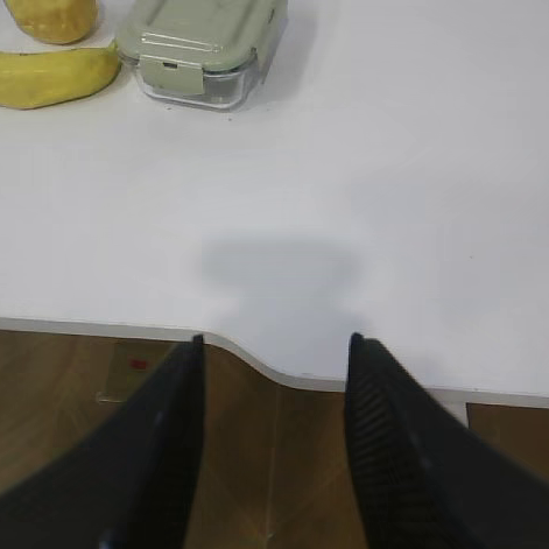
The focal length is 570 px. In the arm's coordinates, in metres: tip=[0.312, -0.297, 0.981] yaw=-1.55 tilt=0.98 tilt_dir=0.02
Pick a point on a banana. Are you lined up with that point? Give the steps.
Banana: pixel (13, 76)
Spot straight below the gripper: (268, 517)
Gap right in the picture ~ -0.183 m
Gap up in the picture ~ 0.297 m
Picture right, in the arm's axes = (cos(yaw), sin(yaw)) = (cos(-1.55), sin(-1.55)) = (0.021, -1.000)
Picture up, in the arm's axes = (-sin(yaw), cos(yaw)) = (1.000, 0.021)
Move = gap right * picture right + gap up * picture up = -0.183 * (0.021, -1.000) + 0.297 * (1.000, 0.021) = (0.293, 0.189) m
Goal = tip + move = (0.312, -0.297) + (0.293, 0.189) = (0.605, -0.108) m
Length of the move = sqrt(0.293**2 + 0.189**2) = 0.349 m
Lined up (within 0.02 m)? 0.349 >= 0.02, so no
